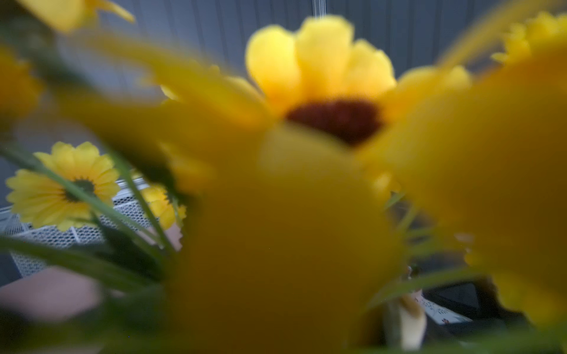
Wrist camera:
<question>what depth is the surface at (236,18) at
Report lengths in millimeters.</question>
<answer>550mm.</answer>
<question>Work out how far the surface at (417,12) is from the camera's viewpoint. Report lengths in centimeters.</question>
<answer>49.8cm.</answer>
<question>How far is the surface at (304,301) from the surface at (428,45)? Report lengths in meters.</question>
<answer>0.669m.</answer>
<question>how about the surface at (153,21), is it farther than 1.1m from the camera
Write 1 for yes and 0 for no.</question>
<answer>0</answer>
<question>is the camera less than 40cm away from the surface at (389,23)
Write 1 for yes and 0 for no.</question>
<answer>0</answer>
